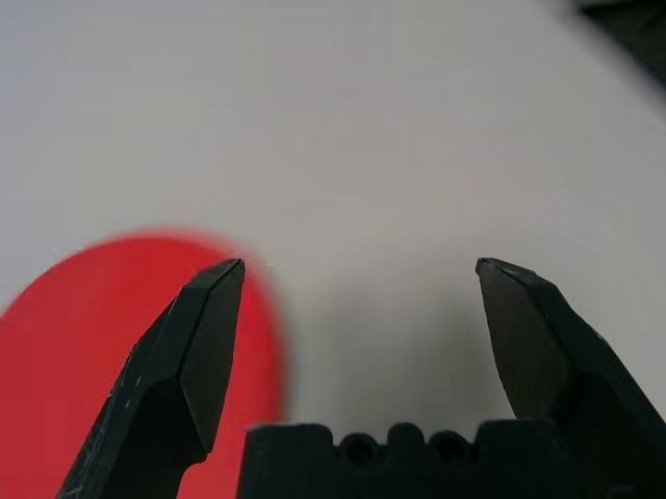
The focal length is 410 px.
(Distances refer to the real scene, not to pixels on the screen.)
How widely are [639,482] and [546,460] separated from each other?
0.073ft

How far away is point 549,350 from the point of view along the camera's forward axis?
8.5 centimetres

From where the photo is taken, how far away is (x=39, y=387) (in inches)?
7.47

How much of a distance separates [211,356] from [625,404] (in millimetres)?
82

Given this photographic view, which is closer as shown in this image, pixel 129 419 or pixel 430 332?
pixel 129 419

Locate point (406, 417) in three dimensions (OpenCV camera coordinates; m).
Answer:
(0.033, 0.070, 0.170)

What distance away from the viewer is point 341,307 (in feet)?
0.66

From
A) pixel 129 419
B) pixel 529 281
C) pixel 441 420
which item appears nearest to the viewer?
pixel 129 419

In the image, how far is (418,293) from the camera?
200mm

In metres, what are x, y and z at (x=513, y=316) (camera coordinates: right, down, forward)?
(0.047, 0.017, 0.102)

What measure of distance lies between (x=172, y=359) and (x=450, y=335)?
14.0 centimetres

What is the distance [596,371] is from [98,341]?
0.20 m

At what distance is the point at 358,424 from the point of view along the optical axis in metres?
0.17

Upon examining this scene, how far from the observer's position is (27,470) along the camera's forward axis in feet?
0.56

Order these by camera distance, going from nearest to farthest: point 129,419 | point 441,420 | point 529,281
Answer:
point 129,419
point 529,281
point 441,420

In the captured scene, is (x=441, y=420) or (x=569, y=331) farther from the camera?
(x=441, y=420)

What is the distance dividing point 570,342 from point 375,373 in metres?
0.11

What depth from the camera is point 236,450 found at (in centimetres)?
16.6

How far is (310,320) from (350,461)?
13.7cm

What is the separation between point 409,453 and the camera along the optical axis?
0.196 feet

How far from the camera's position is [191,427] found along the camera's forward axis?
82 mm

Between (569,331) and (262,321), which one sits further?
(262,321)

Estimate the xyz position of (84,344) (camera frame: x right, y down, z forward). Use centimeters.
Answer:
(-11.9, 4.7, 19.9)
